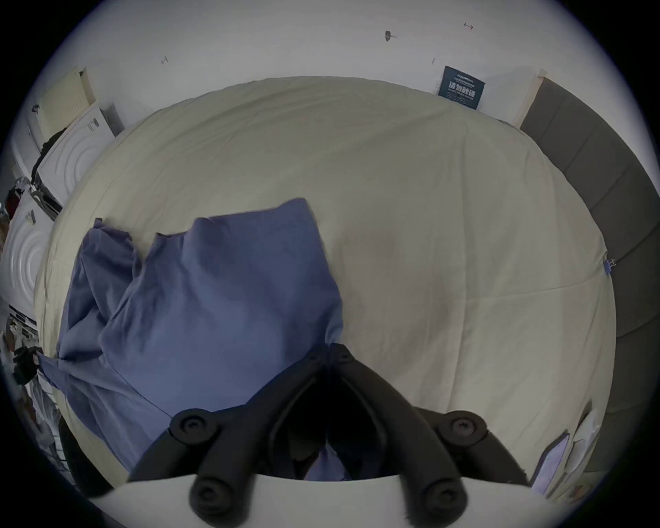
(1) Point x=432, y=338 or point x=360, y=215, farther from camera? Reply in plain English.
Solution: In terms of distance to the camera, between point x=432, y=338 and point x=360, y=215 the larger belongs to point x=360, y=215.
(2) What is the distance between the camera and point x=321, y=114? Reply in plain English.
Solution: Point x=321, y=114 lies at roughly 22.5 centimetres from the camera.
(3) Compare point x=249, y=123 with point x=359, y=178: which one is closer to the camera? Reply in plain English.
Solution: Comparing point x=249, y=123 with point x=359, y=178, the nearer to the camera is point x=359, y=178.
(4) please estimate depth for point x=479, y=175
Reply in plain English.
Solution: The photo places point x=479, y=175 at a depth of 17.6 centimetres.
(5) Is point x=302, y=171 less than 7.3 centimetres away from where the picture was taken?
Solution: nope
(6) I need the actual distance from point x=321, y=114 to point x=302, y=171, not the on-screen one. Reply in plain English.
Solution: As the crow flies, point x=321, y=114 to point x=302, y=171 is 14.4 centimetres.
